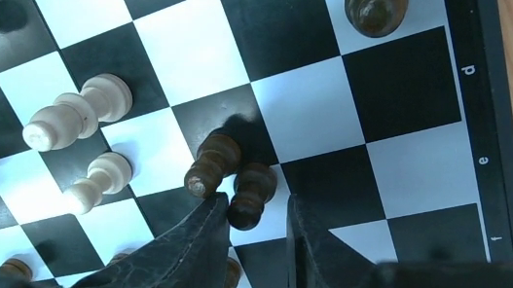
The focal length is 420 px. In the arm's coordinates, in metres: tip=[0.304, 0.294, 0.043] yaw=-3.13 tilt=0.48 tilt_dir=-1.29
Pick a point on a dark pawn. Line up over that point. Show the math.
Dark pawn: pixel (255, 182)
Spot straight below the gripper: (256, 203)
Gap right in the image: about 0.000 m
Gap up in the image: about 0.008 m
Image right, in the arm's axes = (cos(yaw), sin(yaw)) = (cos(-3.13), sin(-3.13)) = (-1.000, -0.012)
Image up, in the arm's axes = (-sin(yaw), cos(yaw)) = (0.012, -1.000)
Move = gap right * image right + gap up * image up = 0.000 * (-1.000, -0.012) + 0.008 * (0.012, -1.000) = (0.000, -0.008) m
New position = tip + move = (0.304, 0.294) + (0.000, -0.008) = (0.304, 0.286) m
Distance to move = sqrt(0.000^2 + (-0.008)^2) = 0.008 m
Lined up to begin with (within 0.02 m)? 0.008 < 0.02, so yes
